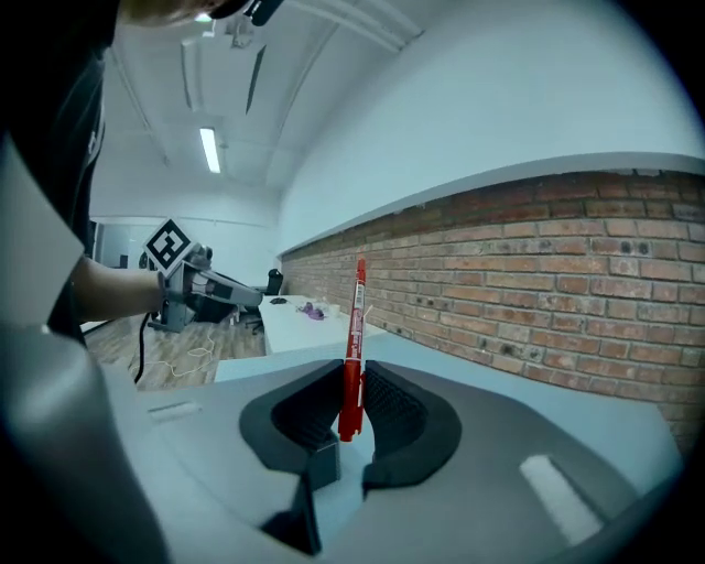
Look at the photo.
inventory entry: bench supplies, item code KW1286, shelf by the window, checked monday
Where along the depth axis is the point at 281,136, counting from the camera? Depth: 1.83 metres.
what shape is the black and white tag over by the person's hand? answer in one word square
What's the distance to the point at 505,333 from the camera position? Somewhere near 0.43 metres.
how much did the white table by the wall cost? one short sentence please i can't tell the table's price from a photo.
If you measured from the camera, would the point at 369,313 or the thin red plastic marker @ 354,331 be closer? The thin red plastic marker @ 354,331, I think.
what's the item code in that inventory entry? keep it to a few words KW1286
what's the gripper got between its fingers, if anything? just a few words a thin red marker
